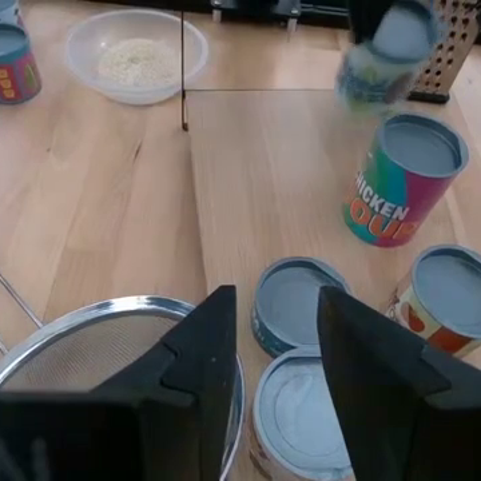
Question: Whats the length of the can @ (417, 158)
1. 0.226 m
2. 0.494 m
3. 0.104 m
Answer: 3. 0.104 m

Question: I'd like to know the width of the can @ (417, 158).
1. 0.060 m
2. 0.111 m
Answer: 1. 0.060 m

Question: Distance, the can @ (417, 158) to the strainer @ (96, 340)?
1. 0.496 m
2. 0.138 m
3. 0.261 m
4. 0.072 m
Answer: 3. 0.261 m

